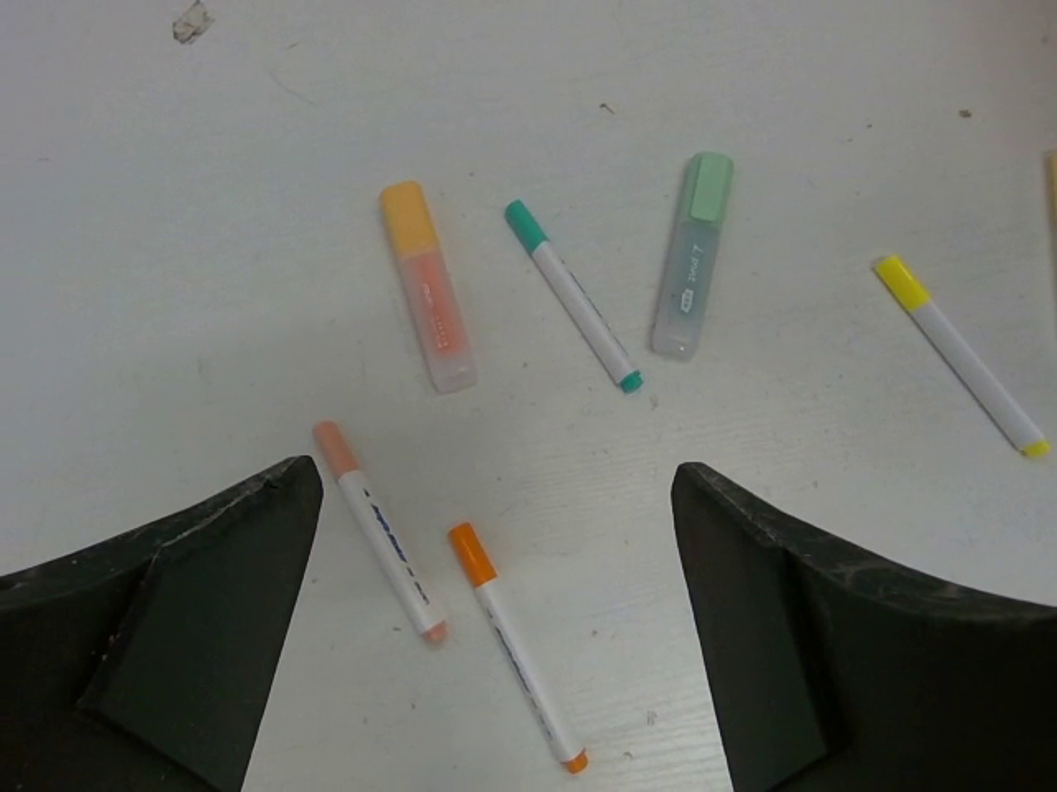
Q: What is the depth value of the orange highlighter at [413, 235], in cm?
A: roughly 34.5 cm
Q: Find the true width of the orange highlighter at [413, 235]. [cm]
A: roughly 2.3 cm
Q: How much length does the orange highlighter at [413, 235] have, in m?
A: roughly 0.117 m
